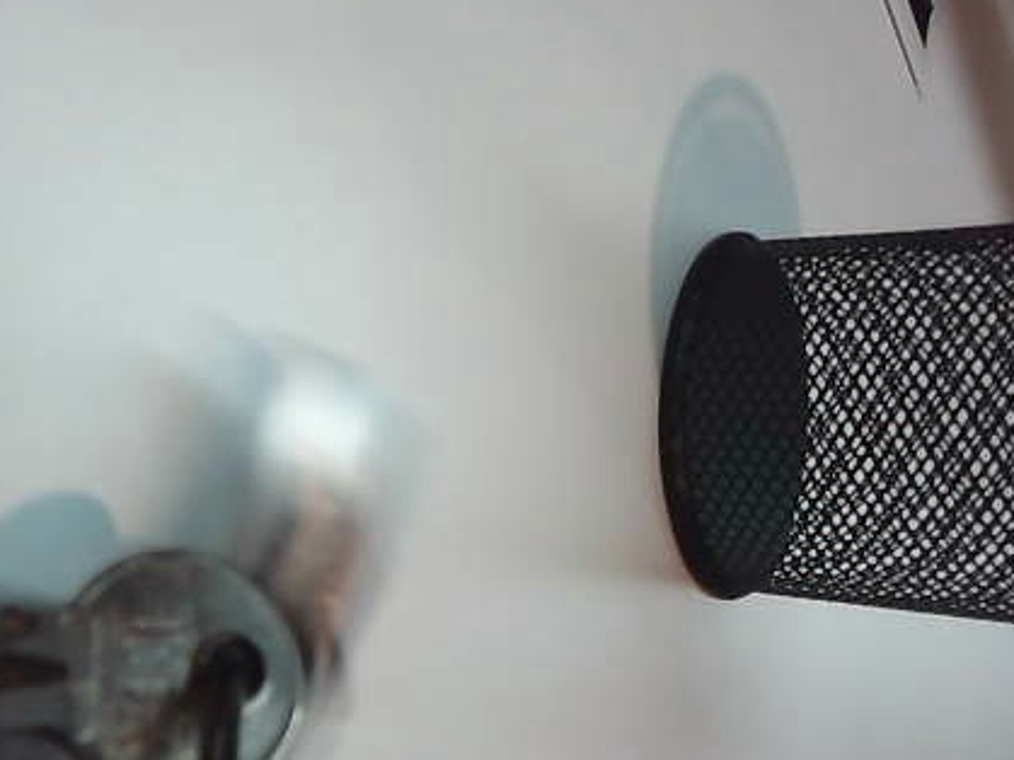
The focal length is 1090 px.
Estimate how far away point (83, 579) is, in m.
0.113
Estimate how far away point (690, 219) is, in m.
0.229
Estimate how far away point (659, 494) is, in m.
0.222
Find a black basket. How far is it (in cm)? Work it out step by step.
Position in the image: (884, 402)
Endpoints: (884, 235), (884, 603)
Size in pixels = 603 - 235 = 368 px
True size ~ 7.7 cm
Distance from the camera = focal length * true size / size in pixels = 1090 * 7.7 / 368 = 22.8 cm
